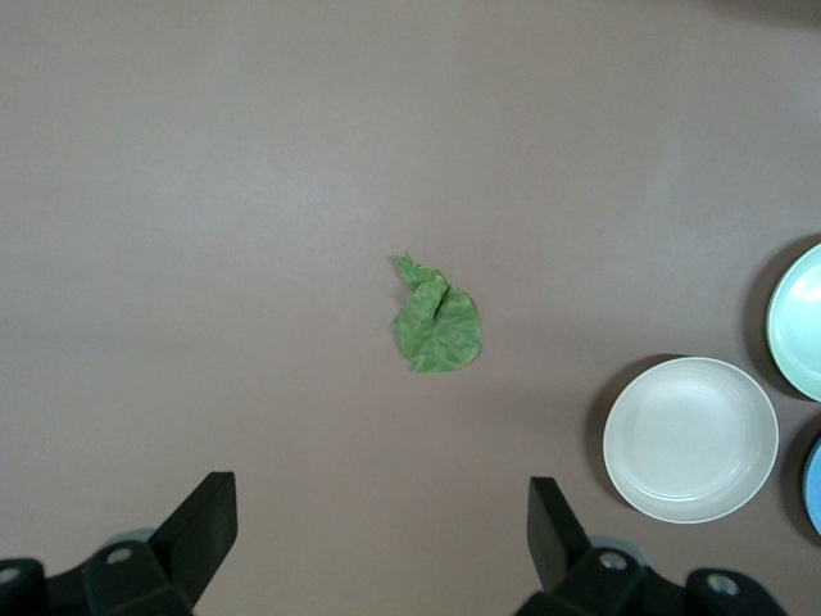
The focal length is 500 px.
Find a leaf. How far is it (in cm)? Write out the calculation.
Pixel: (438, 326)
Edges: (436, 270), (436, 372)
Apparent size = 372 − 270 = 102 px
Actual size ≈ 12.2 cm
Distance from the camera = focal length × actual size ÷ apparent size = 500 × 12.2 ÷ 102 = 59.8 cm
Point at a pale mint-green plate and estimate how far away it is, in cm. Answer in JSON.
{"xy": [793, 317], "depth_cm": 56.9}
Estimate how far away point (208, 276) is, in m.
0.595
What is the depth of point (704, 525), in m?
0.604
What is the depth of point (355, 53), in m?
0.562
